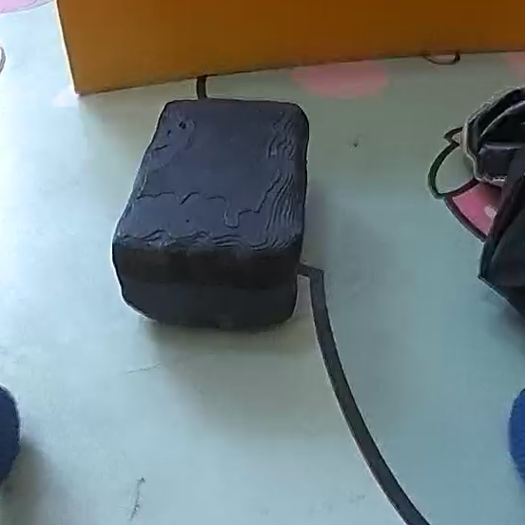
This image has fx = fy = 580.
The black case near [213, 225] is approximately 1.5 inches in width.
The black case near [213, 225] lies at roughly 4.8 inches from the camera.
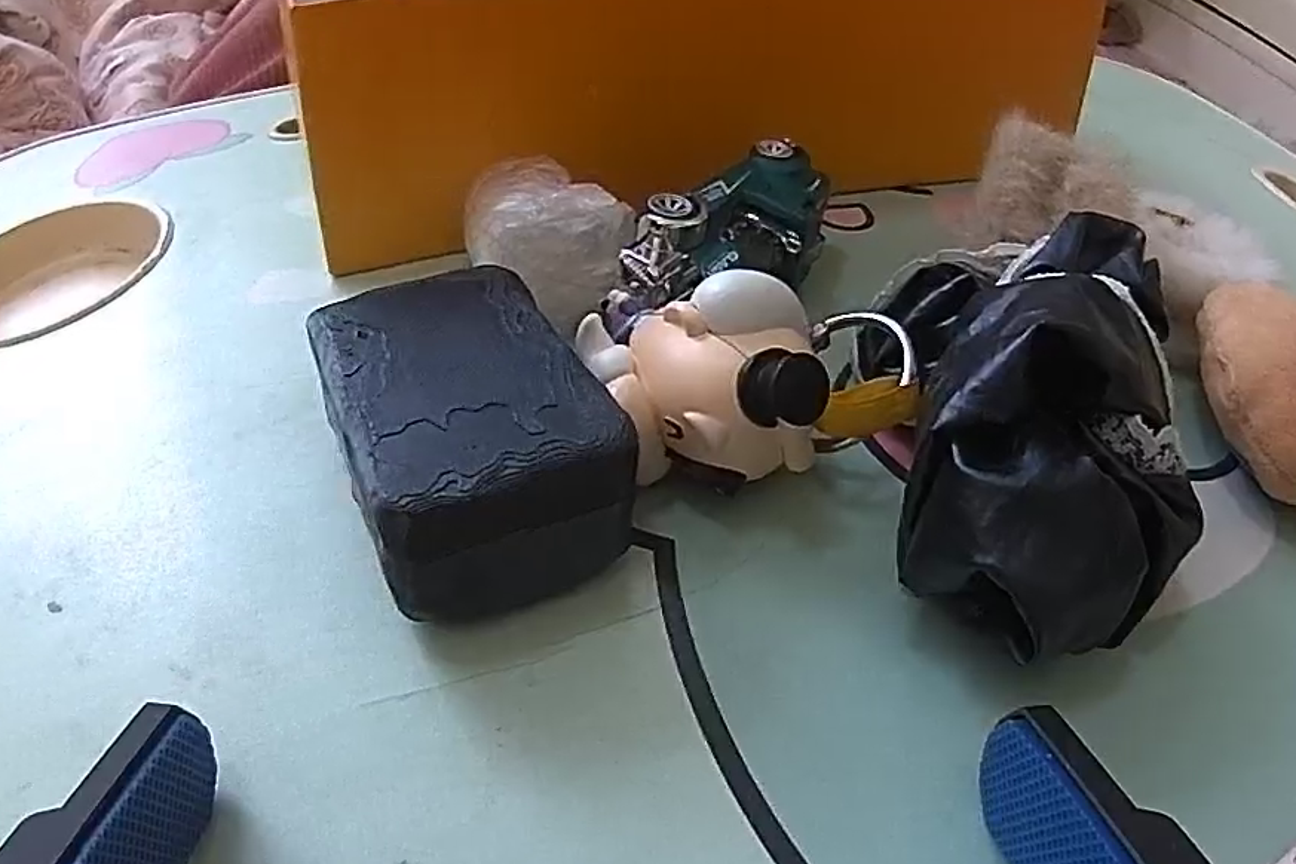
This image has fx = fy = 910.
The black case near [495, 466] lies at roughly 4.9 inches from the camera.
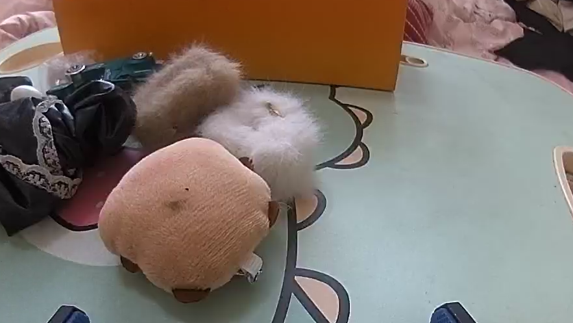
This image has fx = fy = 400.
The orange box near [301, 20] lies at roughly 8.5 inches from the camera.
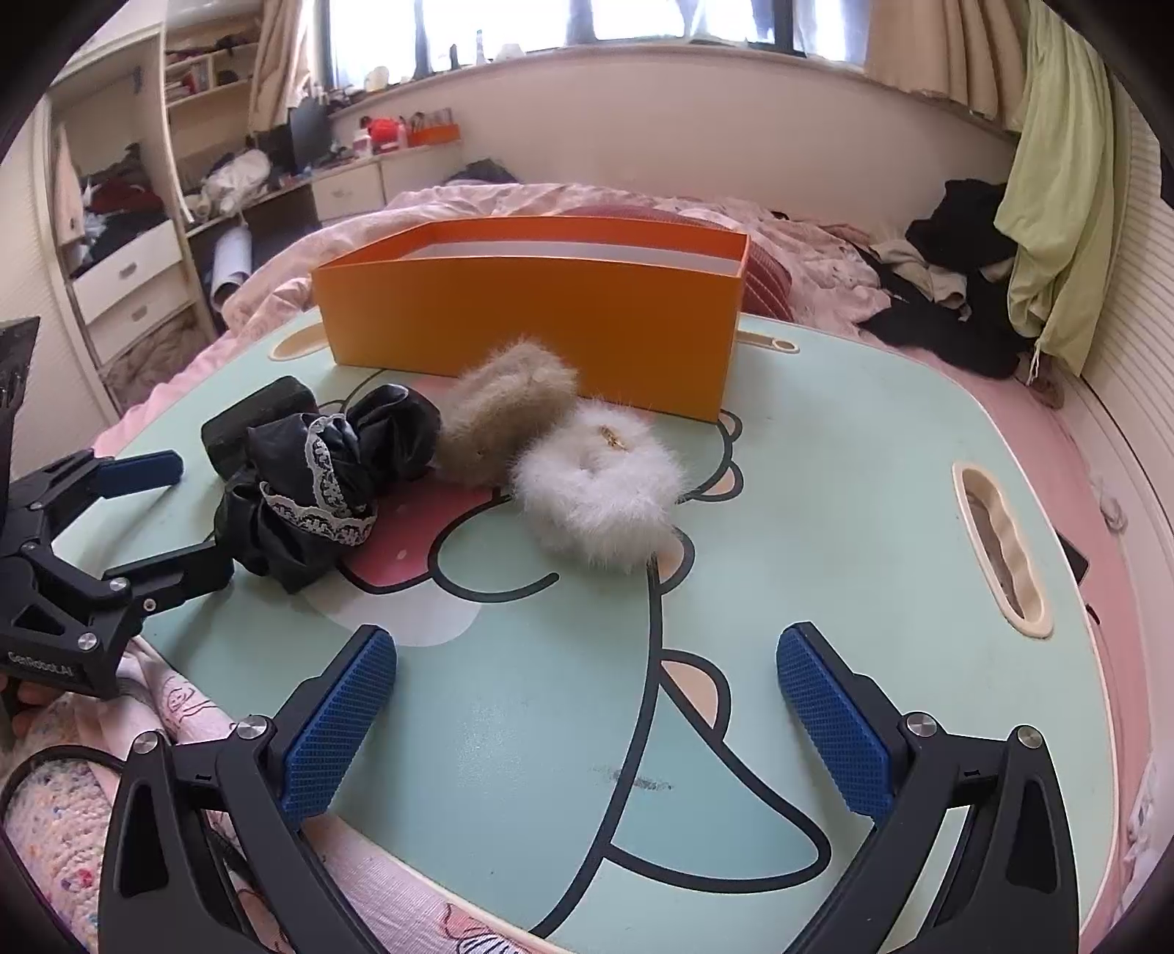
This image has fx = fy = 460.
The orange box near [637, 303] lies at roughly 6.7 inches from the camera.
